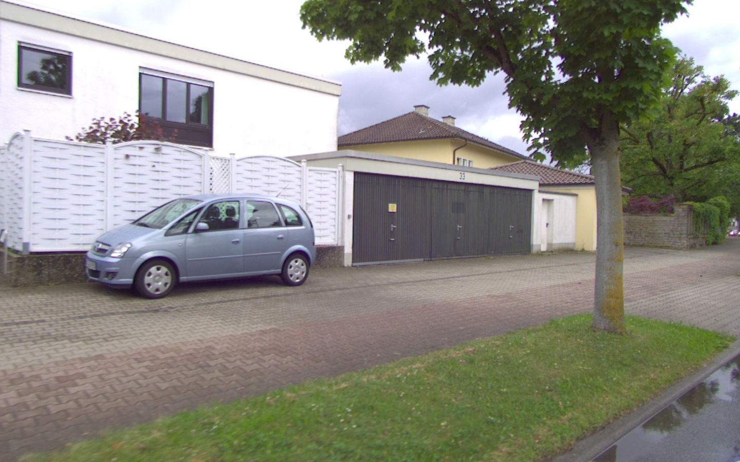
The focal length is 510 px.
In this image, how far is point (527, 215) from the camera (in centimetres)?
1907

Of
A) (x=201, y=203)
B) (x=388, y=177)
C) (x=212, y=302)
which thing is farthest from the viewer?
(x=388, y=177)

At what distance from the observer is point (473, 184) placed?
54.4 feet

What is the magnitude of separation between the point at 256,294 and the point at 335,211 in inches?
185

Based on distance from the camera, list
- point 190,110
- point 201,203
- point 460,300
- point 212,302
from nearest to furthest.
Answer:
point 212,302 < point 201,203 < point 460,300 < point 190,110

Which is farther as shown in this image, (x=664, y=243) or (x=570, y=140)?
(x=664, y=243)

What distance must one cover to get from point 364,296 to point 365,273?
9.22 feet

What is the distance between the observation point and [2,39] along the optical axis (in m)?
1.88

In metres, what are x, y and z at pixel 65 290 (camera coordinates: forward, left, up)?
(7.51, 4.73, -0.90)

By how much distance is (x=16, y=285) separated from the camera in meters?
7.54

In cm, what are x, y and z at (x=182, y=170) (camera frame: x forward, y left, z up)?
(964, 367, 114)

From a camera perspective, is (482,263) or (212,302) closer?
(212,302)

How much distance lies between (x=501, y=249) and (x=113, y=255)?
13.5 meters

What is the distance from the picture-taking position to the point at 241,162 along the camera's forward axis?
422 inches

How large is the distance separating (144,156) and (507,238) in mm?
12767

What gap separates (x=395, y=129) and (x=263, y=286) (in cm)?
2777

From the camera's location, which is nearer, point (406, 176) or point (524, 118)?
point (524, 118)

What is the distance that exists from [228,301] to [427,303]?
3.08m

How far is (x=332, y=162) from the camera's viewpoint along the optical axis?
1288 cm

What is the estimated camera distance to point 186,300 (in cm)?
735

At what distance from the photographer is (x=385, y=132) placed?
35.3m

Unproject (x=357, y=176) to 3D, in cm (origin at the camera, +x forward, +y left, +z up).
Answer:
(1298, 32, 133)

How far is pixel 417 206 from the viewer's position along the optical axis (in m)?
14.6
